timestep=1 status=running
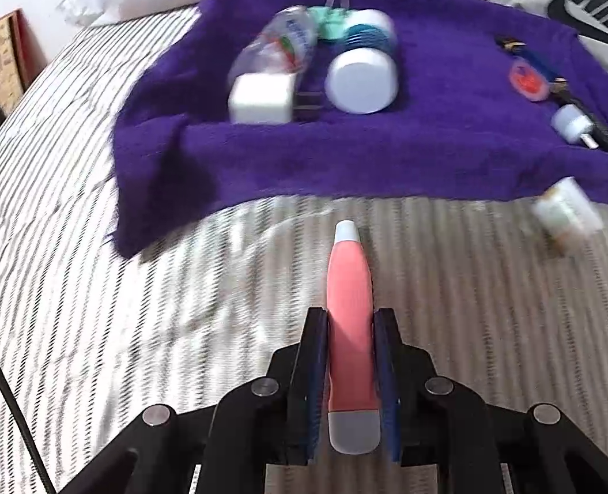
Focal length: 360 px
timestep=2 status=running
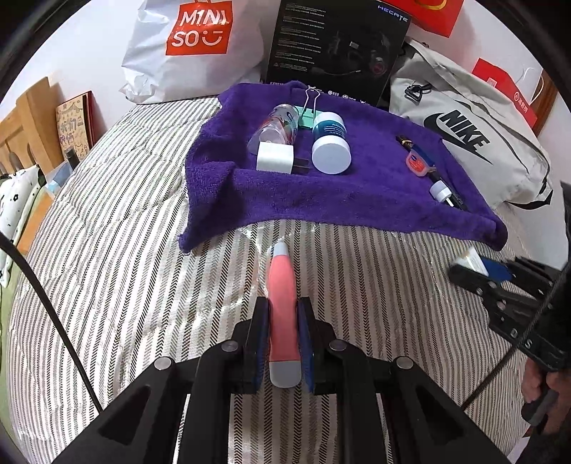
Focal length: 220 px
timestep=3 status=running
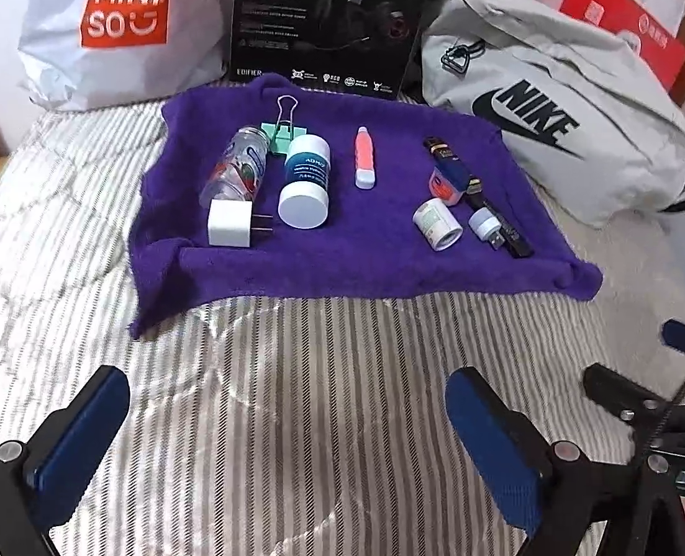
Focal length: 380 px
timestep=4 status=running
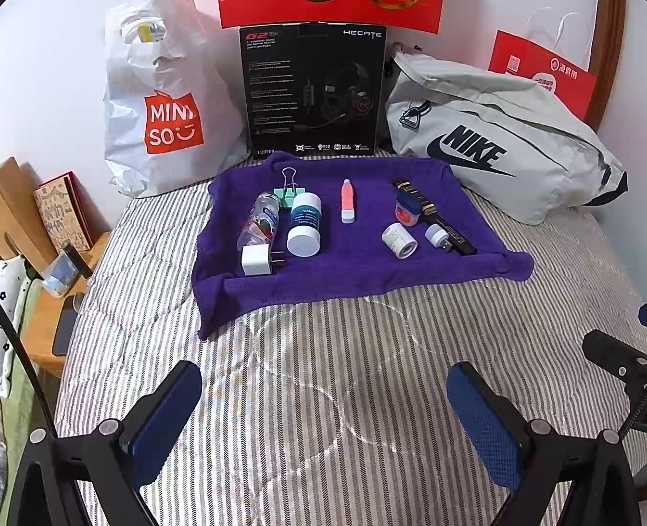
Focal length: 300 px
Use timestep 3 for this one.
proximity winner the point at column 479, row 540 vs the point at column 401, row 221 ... the point at column 479, row 540
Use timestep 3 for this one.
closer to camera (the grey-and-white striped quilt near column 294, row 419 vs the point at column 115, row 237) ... the grey-and-white striped quilt near column 294, row 419
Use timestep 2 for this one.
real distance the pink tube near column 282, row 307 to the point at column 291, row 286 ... 0.014 metres
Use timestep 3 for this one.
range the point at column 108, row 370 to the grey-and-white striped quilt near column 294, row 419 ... 0.137 metres
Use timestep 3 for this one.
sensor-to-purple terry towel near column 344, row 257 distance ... 0.236 metres
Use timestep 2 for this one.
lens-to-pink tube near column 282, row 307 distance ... 0.117 metres
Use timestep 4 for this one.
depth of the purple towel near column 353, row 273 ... 0.279 metres
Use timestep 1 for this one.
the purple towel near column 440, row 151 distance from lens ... 0.138 metres
